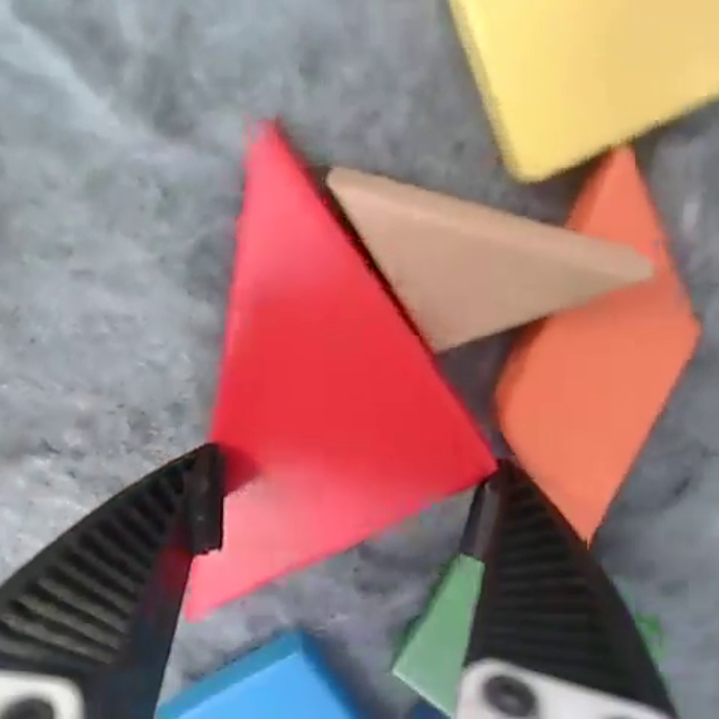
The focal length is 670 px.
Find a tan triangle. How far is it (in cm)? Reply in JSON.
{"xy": [469, 262], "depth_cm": 10.5}
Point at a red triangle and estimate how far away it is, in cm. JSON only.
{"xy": [327, 406], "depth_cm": 11.6}
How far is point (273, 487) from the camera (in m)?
0.124
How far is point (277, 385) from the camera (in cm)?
11.6
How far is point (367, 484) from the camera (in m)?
0.120
